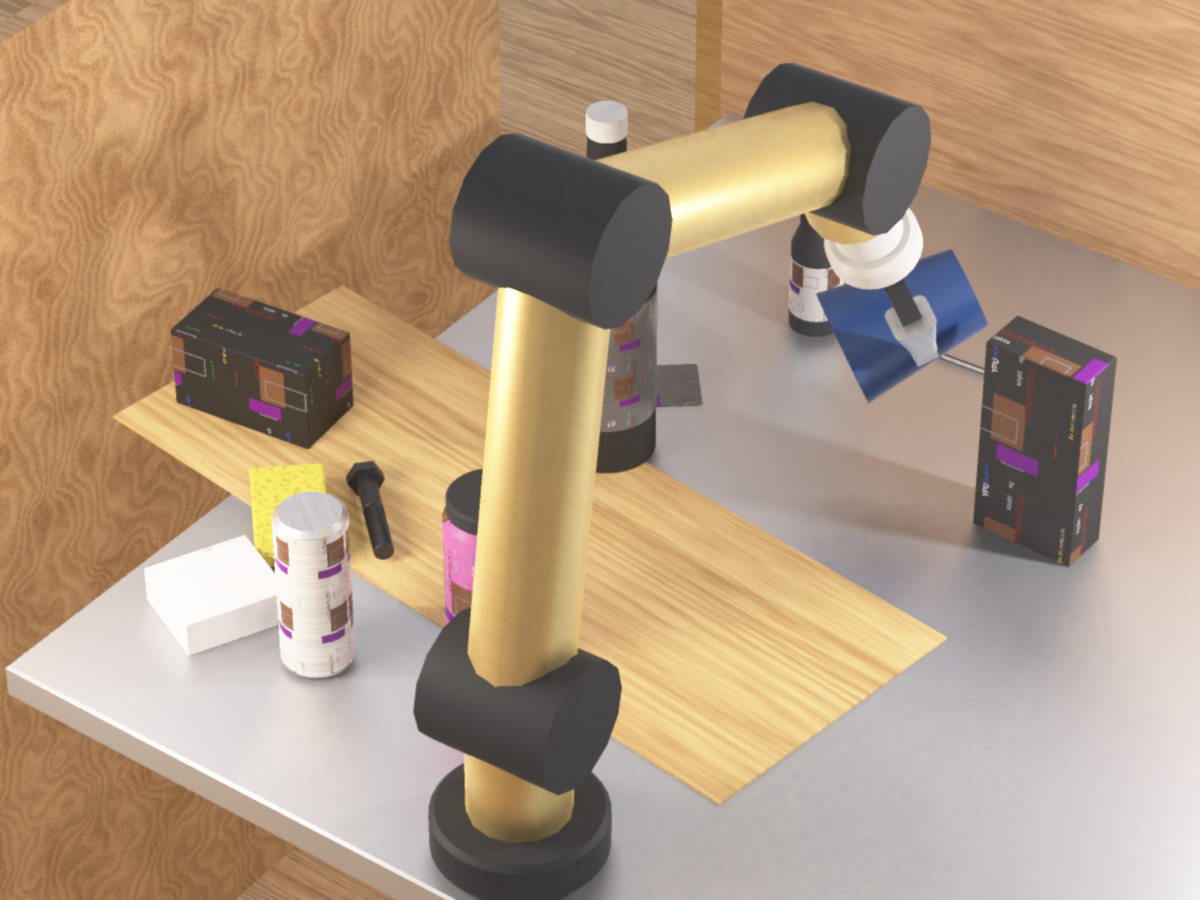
Out of the point at <594, 332> and the box at <1043, 440>, which is closer in? Answer: point at <594, 332>
From where the camera stands, is the can at <314, 584> or the point at <456, 274> closer? Answer: can at <314, 584>
closest to cam between the point at <126, 563> and the cup at <875, 334>? Answer: cup at <875, 334>
How far is the point at <414, 406> from where the picture was taken in meters? Roughly is fine. Answer: 3.0
